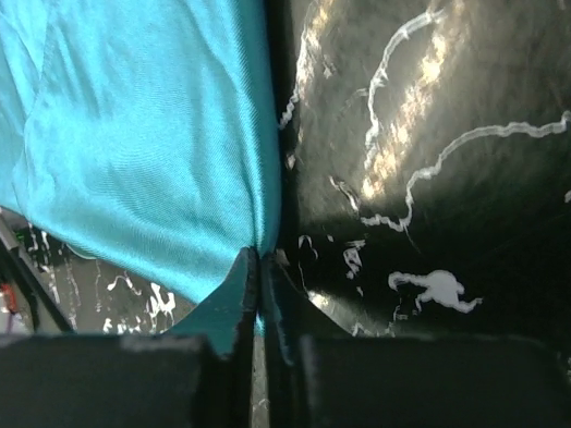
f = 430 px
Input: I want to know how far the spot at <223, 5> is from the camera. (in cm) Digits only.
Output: 12.1
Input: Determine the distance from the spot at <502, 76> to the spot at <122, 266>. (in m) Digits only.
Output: 0.188
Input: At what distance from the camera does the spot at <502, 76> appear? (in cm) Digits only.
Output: 8.5
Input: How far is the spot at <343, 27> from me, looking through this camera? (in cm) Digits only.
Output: 10.4
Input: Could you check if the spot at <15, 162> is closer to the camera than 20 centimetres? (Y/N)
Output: N
